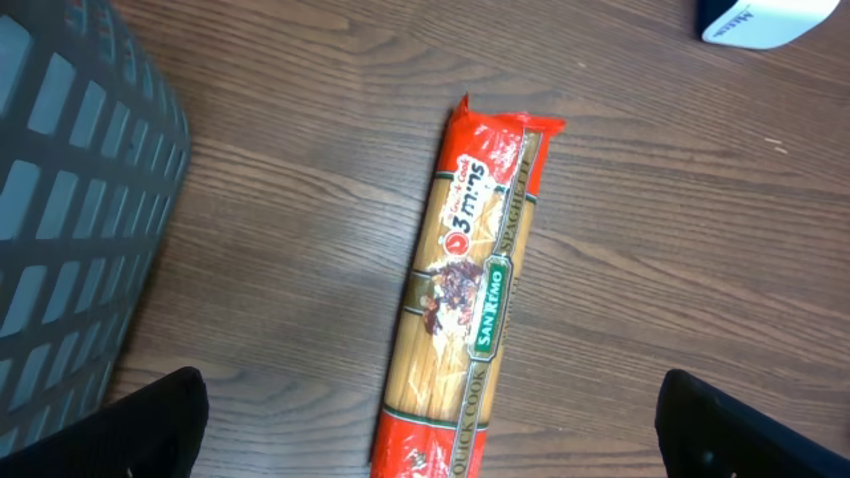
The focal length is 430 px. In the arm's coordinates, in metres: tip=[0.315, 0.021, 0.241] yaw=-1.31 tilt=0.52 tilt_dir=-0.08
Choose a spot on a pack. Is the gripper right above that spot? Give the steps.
Pack: at (464, 292)
Spot straight below the gripper: (365, 292)
Error right in the image ~ 0.071 m
Error up in the image ~ 0.002 m
Image right, in the arm's axes = (cos(yaw), sin(yaw)) = (cos(-1.31), sin(-1.31)) = (0.258, -0.966)
Image up, in the arm's axes = (-sin(yaw), cos(yaw)) = (0.966, 0.258)
Move = error right * image right + error up * image up = 0.071 * (0.258, -0.966) + 0.002 * (0.966, 0.258) = (0.020, -0.068) m
Target = tip + move = (0.315, 0.021) + (0.020, -0.068) = (0.335, -0.047) m
Length of the move = sqrt(0.020**2 + (-0.068)**2) = 0.071 m
Lined up (within 0.02 m)? 0.071 >= 0.02, so no
